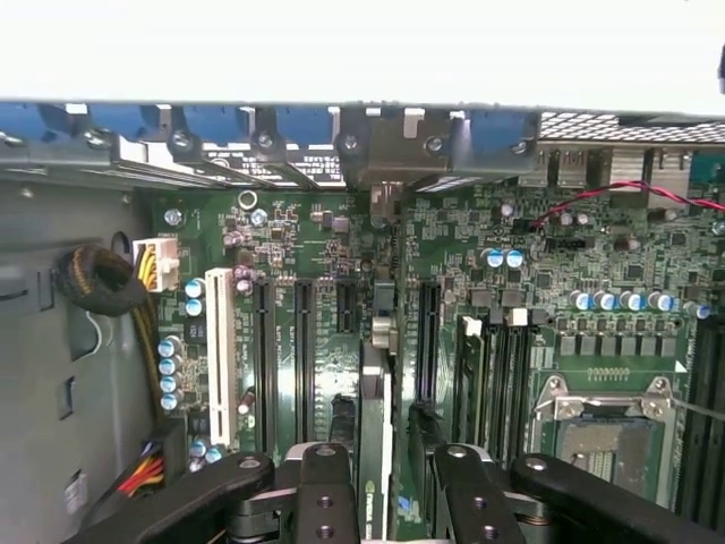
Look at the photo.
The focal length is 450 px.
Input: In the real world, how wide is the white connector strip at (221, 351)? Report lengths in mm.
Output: Somewhere near 13 mm.
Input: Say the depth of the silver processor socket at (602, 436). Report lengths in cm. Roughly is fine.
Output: Somewhere near 23 cm.
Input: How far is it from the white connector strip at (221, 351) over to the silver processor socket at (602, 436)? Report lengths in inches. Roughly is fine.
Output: It's about 8 in.
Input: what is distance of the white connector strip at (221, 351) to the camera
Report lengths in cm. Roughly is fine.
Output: I'd estimate 22 cm.
